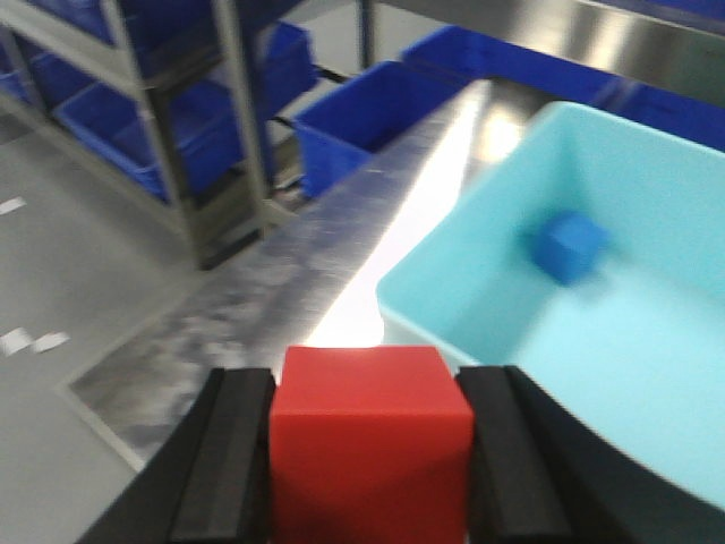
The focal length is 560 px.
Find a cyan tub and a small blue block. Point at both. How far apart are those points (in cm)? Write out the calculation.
Cyan tub: pixel (657, 374), depth ≈ 36.0 cm
Small blue block: pixel (566, 246), depth ≈ 39.5 cm
Gap in the image plane ≈ 9.3 cm
Depth gap = 39.5 - 36.0 = 3.5 cm
Straight-line distance = √(gap in the image plane² + depth gap²) = √(9.3² + 3.5²) = 9.9 cm
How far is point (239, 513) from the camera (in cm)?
7.3
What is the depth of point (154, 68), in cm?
112.7
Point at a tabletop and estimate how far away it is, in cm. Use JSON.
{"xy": [283, 294], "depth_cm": 41.1}
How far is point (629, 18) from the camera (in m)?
0.532
